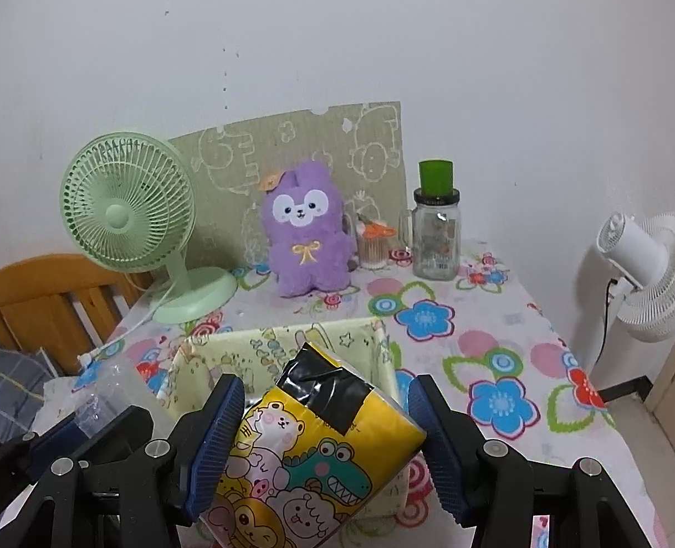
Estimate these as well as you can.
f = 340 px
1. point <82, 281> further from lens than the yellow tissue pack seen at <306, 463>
Yes
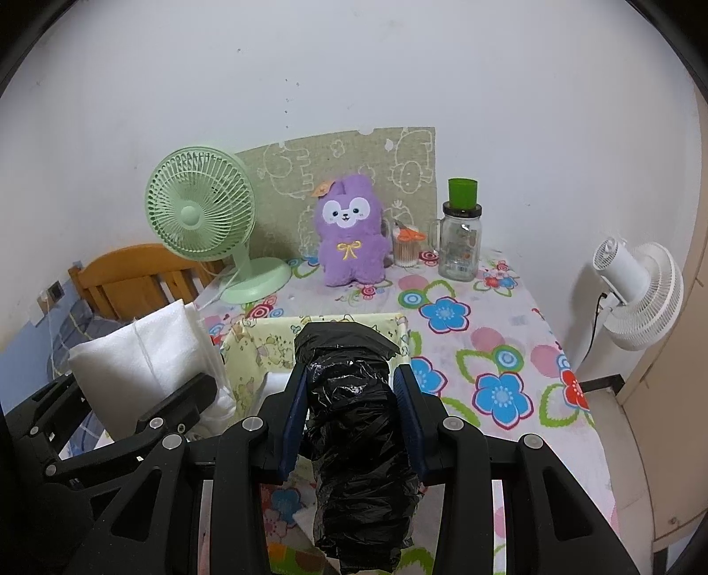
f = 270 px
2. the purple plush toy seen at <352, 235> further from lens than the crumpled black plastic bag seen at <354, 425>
Yes
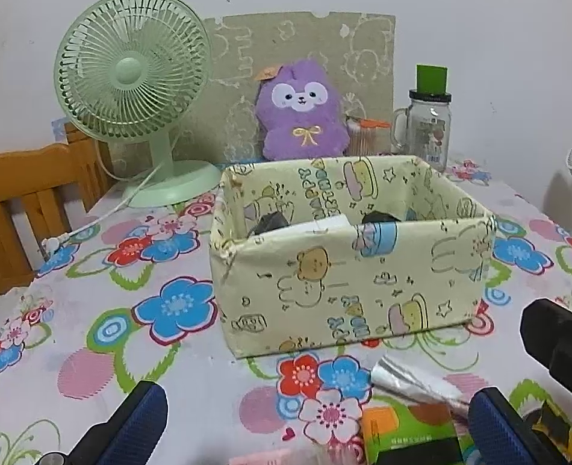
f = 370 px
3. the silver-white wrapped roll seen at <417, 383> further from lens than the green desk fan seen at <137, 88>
No
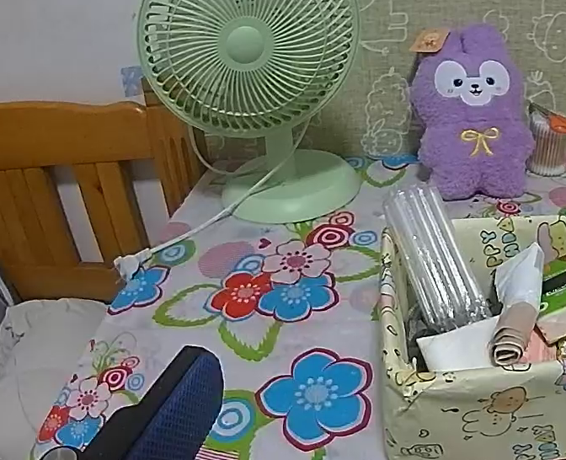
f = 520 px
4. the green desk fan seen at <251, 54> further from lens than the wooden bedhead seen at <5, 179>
No
